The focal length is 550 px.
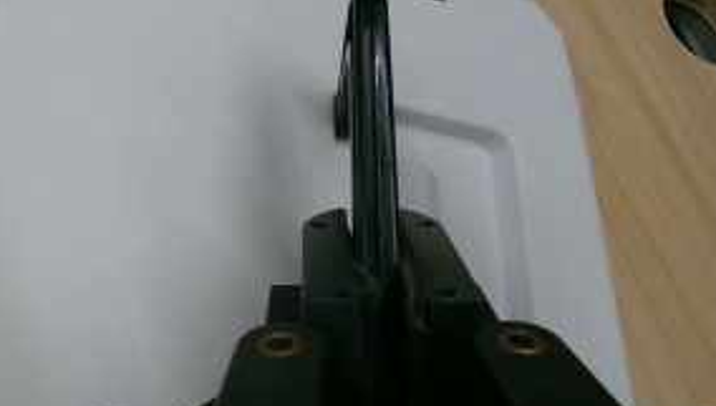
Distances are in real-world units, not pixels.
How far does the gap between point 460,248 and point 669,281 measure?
0.101m

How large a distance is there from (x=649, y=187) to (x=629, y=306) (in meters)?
0.052

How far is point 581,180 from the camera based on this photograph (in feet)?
0.608

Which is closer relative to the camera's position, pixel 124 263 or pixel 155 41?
pixel 124 263

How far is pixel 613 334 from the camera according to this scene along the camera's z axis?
170 millimetres

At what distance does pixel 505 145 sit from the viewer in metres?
0.183

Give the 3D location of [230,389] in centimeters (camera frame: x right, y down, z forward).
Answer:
(-1.5, 2.1, 6.1)

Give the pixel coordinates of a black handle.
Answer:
(369,104)

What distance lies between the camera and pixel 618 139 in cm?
23.3

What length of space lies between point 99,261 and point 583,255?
141 mm

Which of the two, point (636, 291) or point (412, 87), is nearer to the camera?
point (412, 87)

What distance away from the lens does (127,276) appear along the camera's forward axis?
4.76 inches

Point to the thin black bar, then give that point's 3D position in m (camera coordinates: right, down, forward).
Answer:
(374, 276), at (0.003, 0.012, 0.090)

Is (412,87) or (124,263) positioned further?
(412,87)

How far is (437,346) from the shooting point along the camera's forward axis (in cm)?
7.6

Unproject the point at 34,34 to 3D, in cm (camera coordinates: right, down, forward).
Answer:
(-8.9, -4.6, 14.5)

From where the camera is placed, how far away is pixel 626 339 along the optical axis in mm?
204

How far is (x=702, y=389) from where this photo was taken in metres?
0.206

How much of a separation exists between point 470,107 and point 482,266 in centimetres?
5.2
